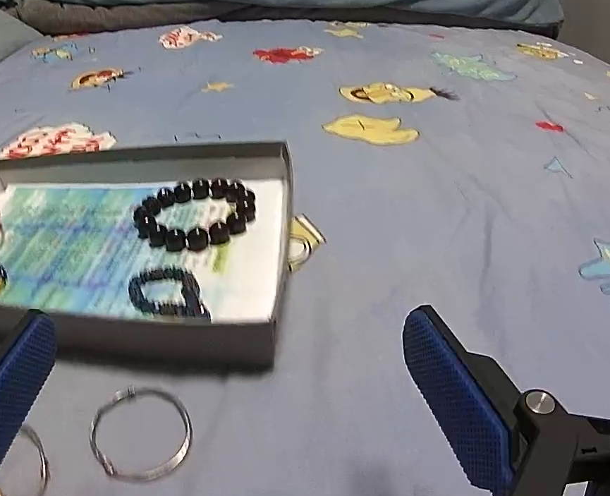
Need depth of pixel (335, 216) from the camera. Measure in inches. Round it.
Answer: 12 inches
Of pixel (98, 20) and pixel (202, 454), which is a longer way from the camera?
Answer: pixel (98, 20)
Pixel (383, 295) is it farther from camera than pixel (385, 492)?
Answer: yes
